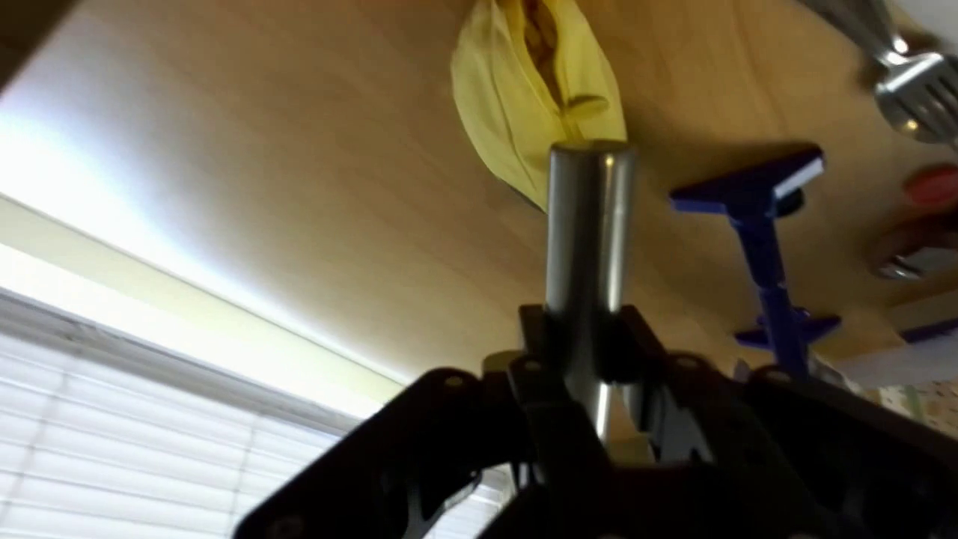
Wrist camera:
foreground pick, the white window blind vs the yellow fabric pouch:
yellow fabric pouch
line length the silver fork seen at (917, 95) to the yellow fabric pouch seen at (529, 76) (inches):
9.1
